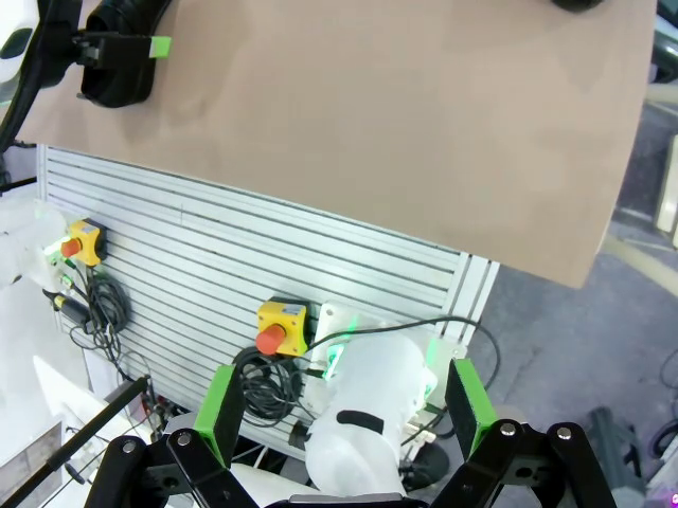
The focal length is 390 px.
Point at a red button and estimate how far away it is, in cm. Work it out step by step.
Pixel: (271, 338)
Opposite edges: (262, 351), (279, 324)
Apparent size = √((279 − 262)² + (351 − 324)²) = 32 px
True size ≈ 5.0 cm
Depth = focal length × true size ÷ apparent size = 390 × 5.0 ÷ 32 = 60.9 cm
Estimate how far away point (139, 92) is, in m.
0.411
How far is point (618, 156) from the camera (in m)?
0.310
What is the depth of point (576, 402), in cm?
133.8
